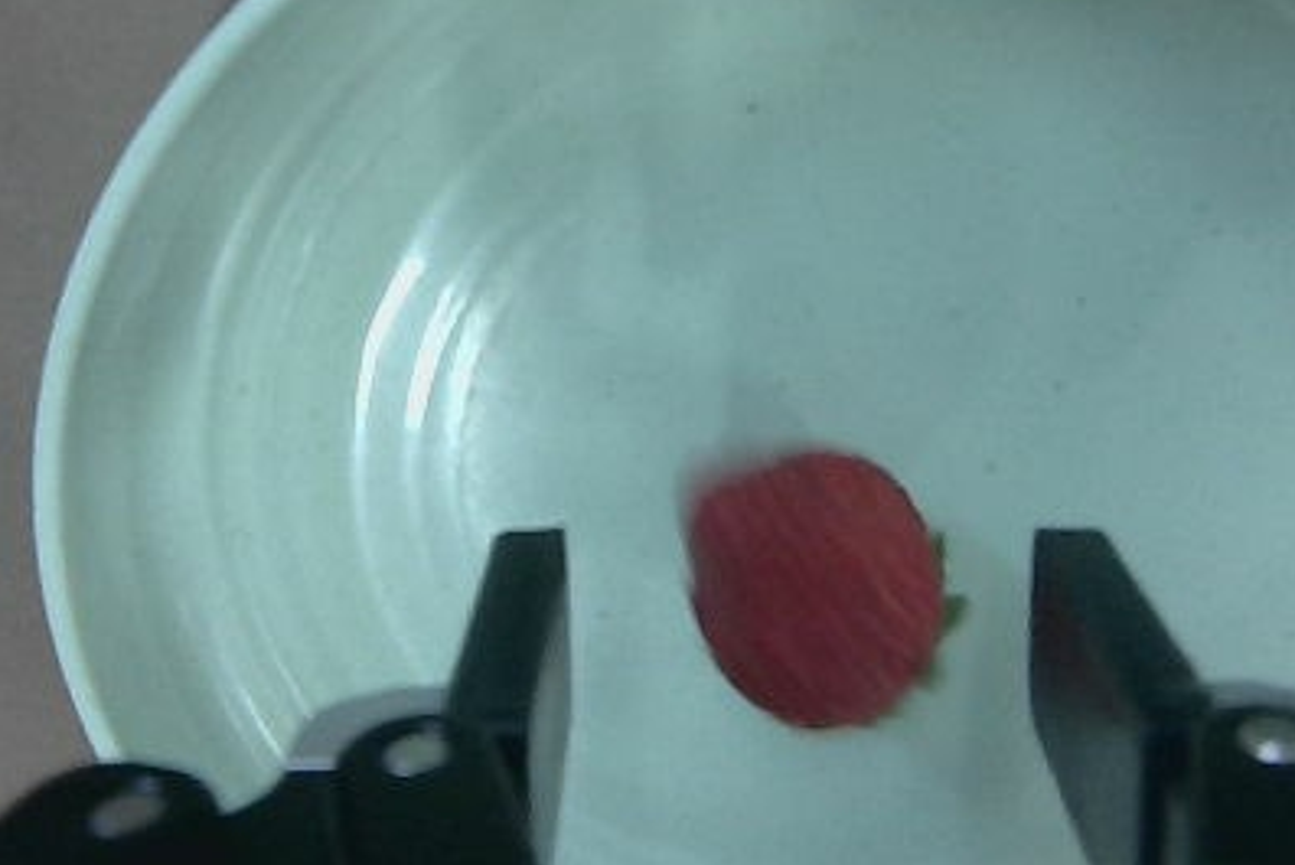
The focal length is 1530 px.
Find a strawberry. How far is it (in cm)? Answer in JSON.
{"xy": [817, 563], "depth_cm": 19.4}
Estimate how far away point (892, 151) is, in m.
0.175
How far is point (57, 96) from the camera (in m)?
0.179
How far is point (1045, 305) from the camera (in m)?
0.183
